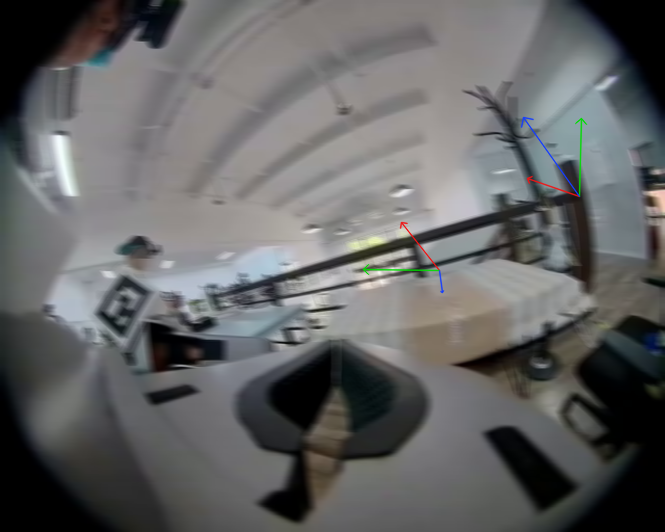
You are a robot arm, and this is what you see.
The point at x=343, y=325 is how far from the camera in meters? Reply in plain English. Approximately 0.62 meters.
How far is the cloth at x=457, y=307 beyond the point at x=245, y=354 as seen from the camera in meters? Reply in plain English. Just about 0.33 meters.
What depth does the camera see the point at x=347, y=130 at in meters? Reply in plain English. The depth is 2.77 meters.
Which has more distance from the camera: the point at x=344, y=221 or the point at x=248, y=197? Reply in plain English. The point at x=344, y=221.
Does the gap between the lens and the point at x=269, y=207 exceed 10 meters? No.
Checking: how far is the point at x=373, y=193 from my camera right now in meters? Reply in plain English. The point at x=373, y=193 sits about 5.45 meters away.
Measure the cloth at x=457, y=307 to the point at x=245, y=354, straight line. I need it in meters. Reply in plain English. About 0.60 meters apart.
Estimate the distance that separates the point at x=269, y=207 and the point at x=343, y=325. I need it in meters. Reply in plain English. 5.67 meters or so.
